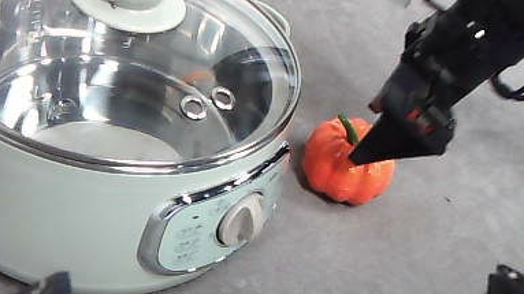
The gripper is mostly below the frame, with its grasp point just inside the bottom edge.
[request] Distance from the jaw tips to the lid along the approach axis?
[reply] about 37.0 cm
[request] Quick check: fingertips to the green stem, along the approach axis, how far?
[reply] about 39.1 cm
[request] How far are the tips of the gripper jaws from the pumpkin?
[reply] about 40.3 cm
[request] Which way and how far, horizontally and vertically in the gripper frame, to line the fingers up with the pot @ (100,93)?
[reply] left by 14.9 cm, down by 5.3 cm
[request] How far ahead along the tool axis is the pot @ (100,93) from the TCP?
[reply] about 38.4 cm
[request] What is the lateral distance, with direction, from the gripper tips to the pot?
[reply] left by 14.9 cm
